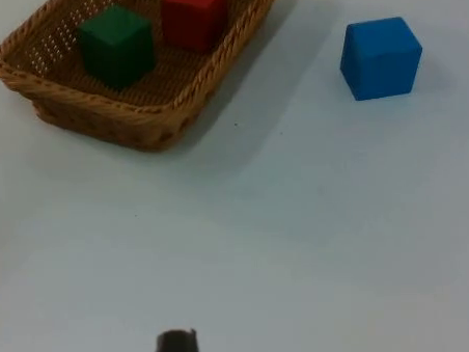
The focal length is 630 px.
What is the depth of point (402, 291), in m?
0.439
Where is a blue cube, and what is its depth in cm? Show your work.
Pixel: (380, 58)
Edges: (340, 64), (421, 52)
Span in pixels = √((421 - 340)² + (64 - 52)²) = 82 px
Physical span ≈ 7.2 cm
Distance = focal length · physical span / span in pixels = 630 · 7.2 / 82 = 55.3 cm
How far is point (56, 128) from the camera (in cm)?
58.1
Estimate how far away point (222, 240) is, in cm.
48.1
